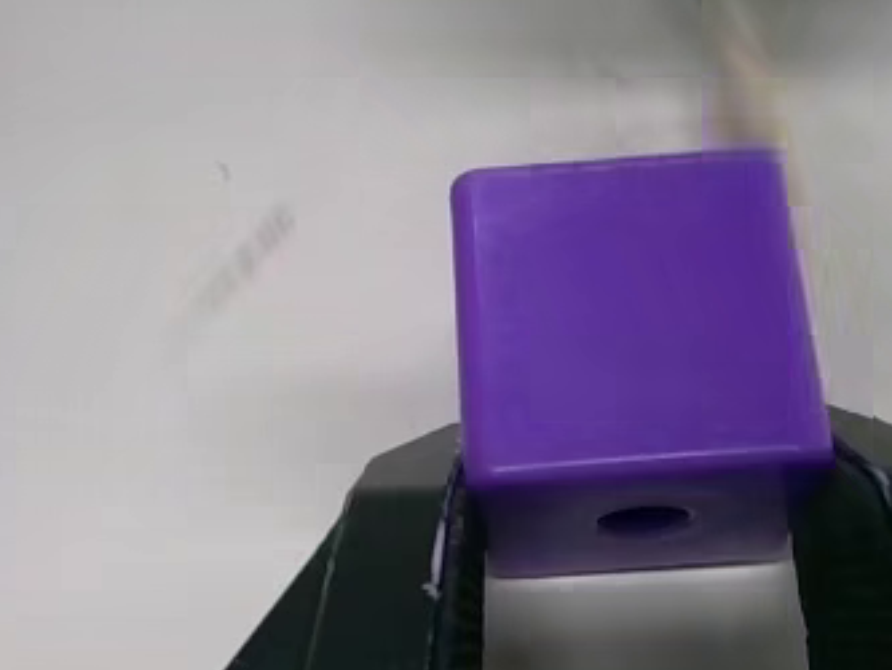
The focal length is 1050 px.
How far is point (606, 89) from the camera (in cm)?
12.5
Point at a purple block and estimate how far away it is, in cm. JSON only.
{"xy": [633, 355], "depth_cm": 8.1}
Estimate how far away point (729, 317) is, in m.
0.082
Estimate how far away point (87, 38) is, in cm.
12.9
